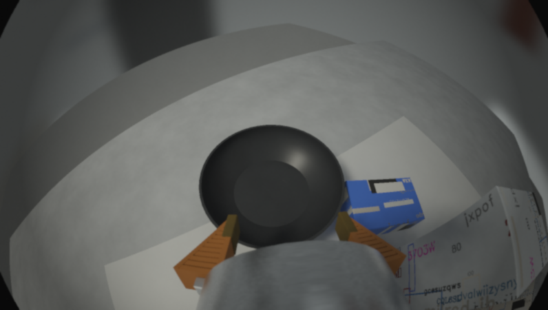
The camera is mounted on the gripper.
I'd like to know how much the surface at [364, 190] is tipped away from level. About 0 deg.
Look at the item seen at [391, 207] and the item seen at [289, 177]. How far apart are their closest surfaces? About 0.008 m.
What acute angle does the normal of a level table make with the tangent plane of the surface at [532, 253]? About 90 deg.
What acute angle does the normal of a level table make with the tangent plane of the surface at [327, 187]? About 45 deg.
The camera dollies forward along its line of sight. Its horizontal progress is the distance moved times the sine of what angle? About 39 deg.
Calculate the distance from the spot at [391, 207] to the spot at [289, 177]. About 0.112 m.
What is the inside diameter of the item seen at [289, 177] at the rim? About 0.128 m.
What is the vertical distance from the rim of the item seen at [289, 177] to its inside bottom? About 0.030 m.
